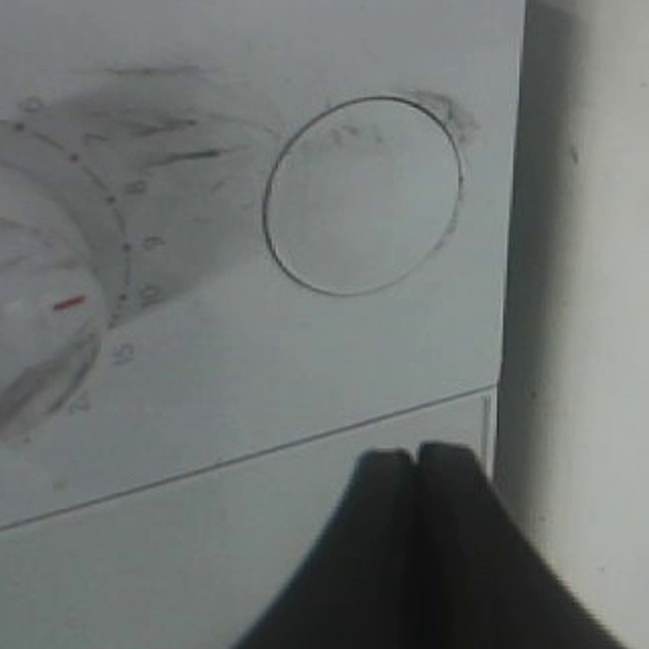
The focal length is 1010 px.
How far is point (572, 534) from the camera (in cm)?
21.9
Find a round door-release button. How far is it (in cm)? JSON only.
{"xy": [364, 195], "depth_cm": 16.6}
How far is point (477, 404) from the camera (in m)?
0.199
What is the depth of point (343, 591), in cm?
8.4
